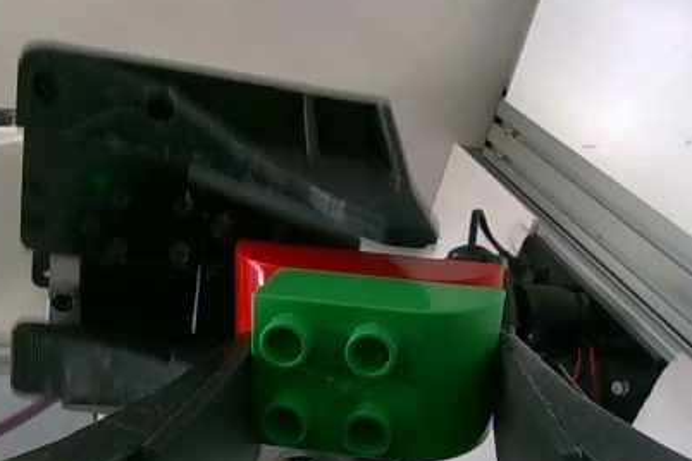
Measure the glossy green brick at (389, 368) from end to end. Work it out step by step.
Real span ≈ 4.6 cm
Edge pixels: (254, 355), (490, 379)
Span in the image = sqrt((490 - 254)^2 + (379 - 355)^2) = 237 px
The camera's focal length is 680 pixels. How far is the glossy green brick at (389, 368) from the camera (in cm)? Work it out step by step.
Distance from the camera = focal length * real span / span in the image = 680 * 4.6 / 237 = 13.2 cm
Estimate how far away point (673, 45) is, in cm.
50.3
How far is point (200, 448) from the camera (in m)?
0.102
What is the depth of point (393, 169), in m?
0.173
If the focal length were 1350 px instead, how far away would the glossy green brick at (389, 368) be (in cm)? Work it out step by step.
Distance from the camera = focal length * real span / span in the image = 1350 * 4.6 / 237 = 26.2 cm
